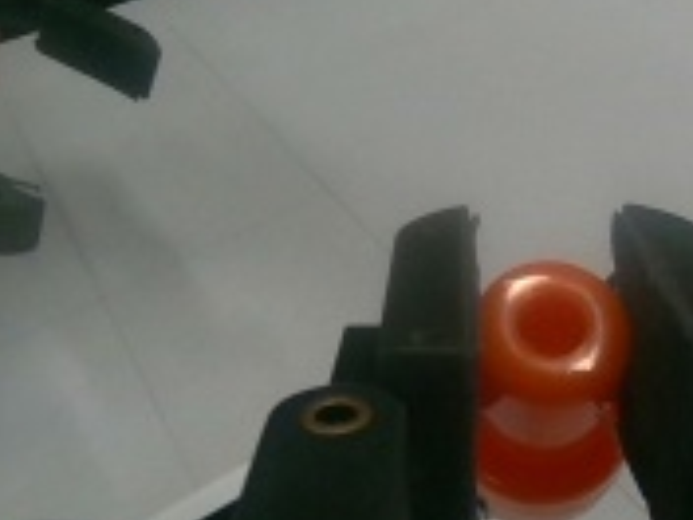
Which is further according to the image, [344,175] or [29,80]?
[29,80]

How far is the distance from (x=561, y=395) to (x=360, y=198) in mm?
250

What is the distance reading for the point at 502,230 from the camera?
0.303 m

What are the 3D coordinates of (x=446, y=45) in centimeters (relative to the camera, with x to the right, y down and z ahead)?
(4.9, -10.4, 40.9)

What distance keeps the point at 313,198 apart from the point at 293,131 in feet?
0.172

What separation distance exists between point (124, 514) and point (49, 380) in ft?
0.217

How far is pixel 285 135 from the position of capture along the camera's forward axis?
1.238ft

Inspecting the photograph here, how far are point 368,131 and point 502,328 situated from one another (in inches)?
11.26

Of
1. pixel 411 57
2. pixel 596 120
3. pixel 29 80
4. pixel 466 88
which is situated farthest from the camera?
pixel 29 80

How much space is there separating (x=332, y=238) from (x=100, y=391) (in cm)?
9.4

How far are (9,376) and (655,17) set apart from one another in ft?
1.030

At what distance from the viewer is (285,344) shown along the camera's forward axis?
0.935ft

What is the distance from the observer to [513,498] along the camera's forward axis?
0.093m

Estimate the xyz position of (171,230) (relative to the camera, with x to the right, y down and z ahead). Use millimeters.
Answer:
(-66, -12, 344)

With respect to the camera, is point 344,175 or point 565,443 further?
point 344,175

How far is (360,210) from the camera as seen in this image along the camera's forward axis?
1.076ft

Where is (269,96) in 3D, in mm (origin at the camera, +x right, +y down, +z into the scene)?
(-34, -76, 405)

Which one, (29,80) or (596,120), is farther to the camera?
(29,80)

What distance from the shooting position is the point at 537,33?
1.315 feet

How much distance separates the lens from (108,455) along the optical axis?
26.7 centimetres

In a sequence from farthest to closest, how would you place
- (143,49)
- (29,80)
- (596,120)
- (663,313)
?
1. (29,80)
2. (596,120)
3. (143,49)
4. (663,313)

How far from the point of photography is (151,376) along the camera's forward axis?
0.942 feet

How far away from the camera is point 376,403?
0.072m
